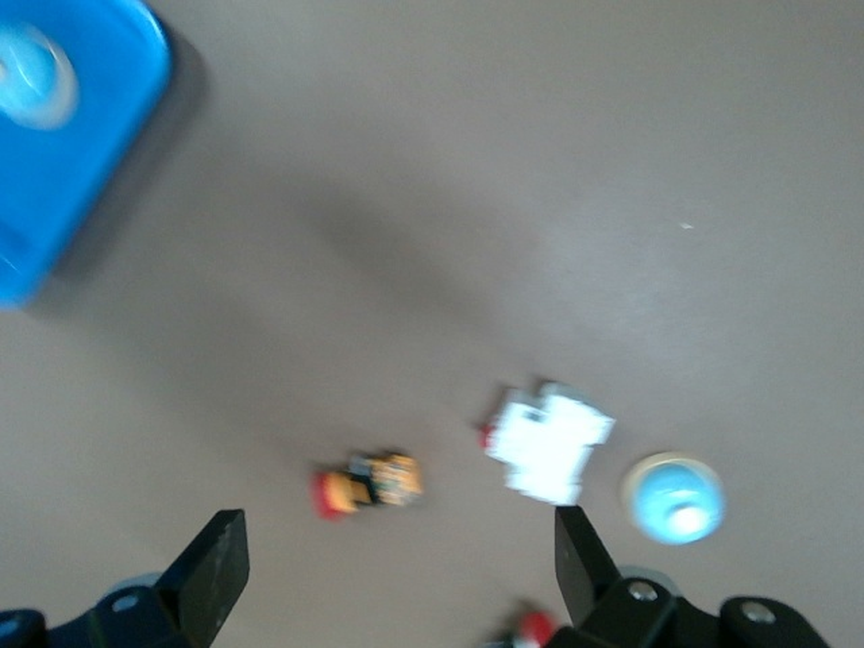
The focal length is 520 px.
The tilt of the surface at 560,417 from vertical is 87°.
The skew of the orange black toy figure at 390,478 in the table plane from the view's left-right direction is 14°.
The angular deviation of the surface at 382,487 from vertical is 83°.
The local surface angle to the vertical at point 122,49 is 88°.
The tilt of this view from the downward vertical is 12°.
